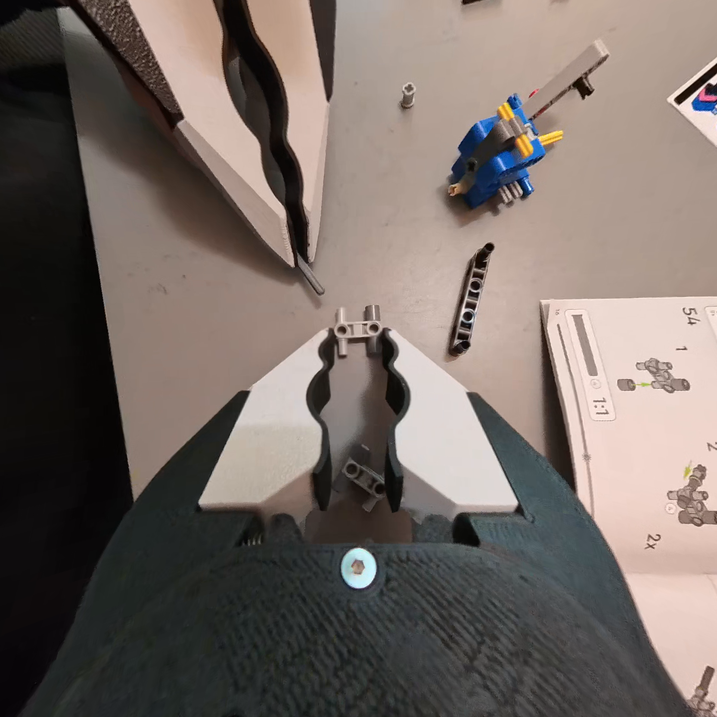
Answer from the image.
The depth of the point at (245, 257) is 163mm.
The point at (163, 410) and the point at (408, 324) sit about 136mm from each other.
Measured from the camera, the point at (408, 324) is 156mm away.
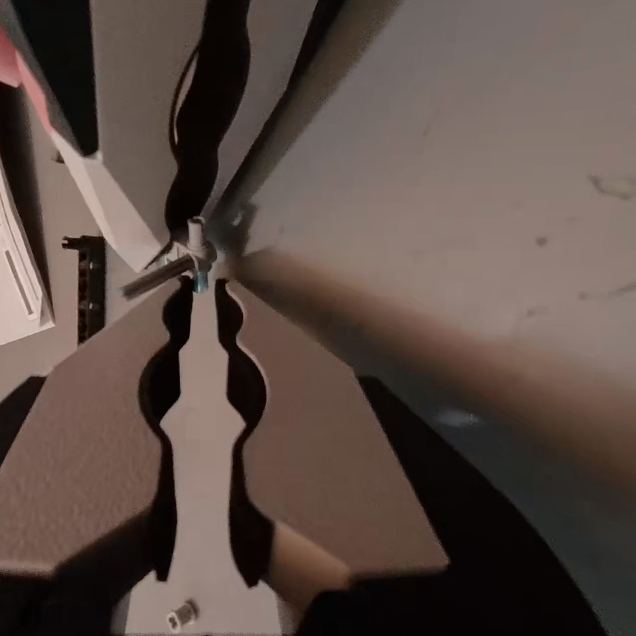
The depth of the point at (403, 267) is 125mm.
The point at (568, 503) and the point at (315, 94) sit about 109mm from each other.
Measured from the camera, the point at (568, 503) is 110mm away.
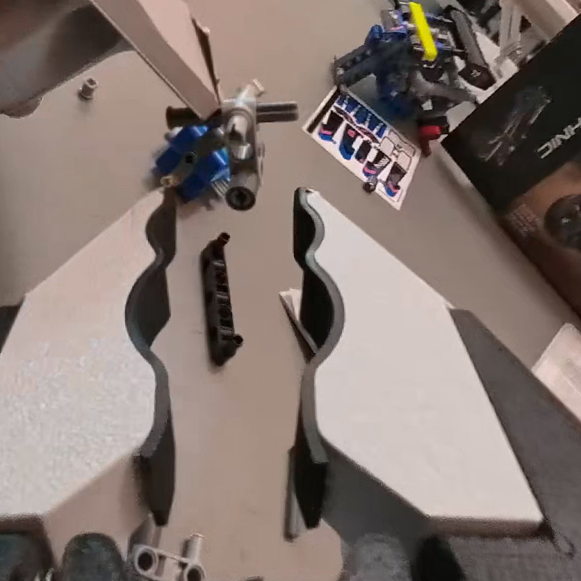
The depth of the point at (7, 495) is 64mm.
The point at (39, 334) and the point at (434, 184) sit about 354mm from each other.
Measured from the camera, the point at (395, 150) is 391mm away.
